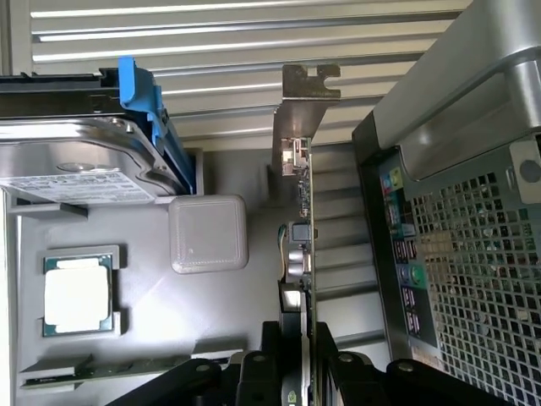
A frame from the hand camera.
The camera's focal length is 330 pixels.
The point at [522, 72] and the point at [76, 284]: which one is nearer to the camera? The point at [522, 72]
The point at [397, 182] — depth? 24.3 centimetres
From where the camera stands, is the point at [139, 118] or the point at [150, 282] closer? The point at [139, 118]
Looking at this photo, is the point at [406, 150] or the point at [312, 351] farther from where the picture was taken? The point at [406, 150]
